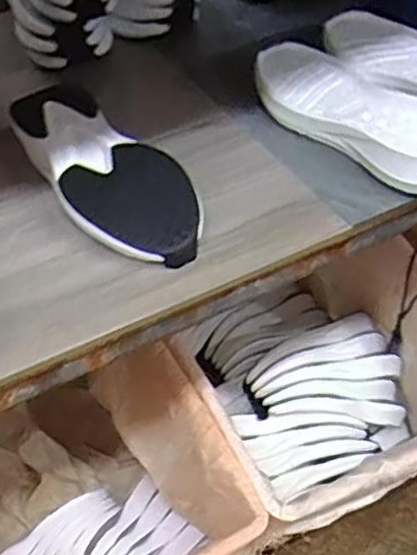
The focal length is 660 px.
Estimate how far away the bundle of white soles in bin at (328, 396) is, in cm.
120.8
